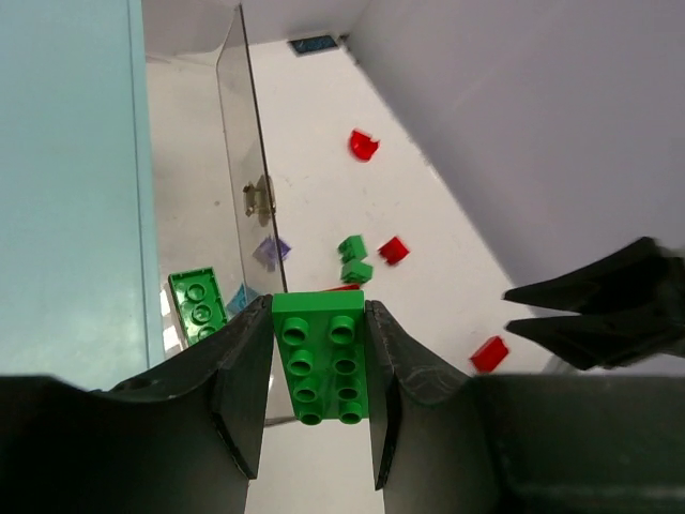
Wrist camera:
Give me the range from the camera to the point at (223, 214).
52.5 centimeters
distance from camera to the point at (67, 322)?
20.2 centimeters
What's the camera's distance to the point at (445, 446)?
5.0 centimeters
